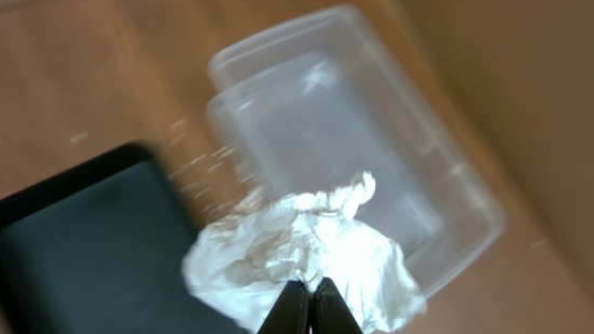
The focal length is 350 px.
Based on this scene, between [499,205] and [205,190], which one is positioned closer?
[205,190]

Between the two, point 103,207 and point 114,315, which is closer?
point 114,315

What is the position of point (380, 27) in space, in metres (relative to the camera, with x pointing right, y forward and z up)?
(0.131, 0.541, 0.219)

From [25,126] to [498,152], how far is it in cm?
61.3

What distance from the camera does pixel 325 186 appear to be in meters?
0.43

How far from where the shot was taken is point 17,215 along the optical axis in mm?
362

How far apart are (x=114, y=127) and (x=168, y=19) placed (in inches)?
6.66

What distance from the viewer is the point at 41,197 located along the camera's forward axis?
36.4 cm

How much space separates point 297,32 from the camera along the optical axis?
38.9cm

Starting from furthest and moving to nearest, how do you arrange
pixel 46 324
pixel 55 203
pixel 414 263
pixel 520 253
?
pixel 520 253, pixel 414 263, pixel 55 203, pixel 46 324

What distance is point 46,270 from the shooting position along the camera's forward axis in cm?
36.0

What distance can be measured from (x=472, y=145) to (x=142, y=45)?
477 millimetres

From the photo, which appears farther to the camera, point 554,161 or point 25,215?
point 554,161

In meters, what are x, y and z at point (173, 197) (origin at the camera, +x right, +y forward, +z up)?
(-0.141, 0.403, -0.035)

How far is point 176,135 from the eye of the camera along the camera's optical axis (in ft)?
1.41

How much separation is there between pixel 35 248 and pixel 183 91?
0.23 metres

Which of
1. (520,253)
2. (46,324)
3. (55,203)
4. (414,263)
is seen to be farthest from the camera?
(520,253)

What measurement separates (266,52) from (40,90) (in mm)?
268

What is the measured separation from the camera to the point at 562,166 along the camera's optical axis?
1.461ft

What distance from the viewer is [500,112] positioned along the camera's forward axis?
1.628ft

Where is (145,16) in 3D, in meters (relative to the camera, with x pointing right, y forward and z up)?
(-0.202, 0.472, 0.201)

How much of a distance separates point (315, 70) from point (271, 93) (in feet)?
0.23

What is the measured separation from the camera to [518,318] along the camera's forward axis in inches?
16.97
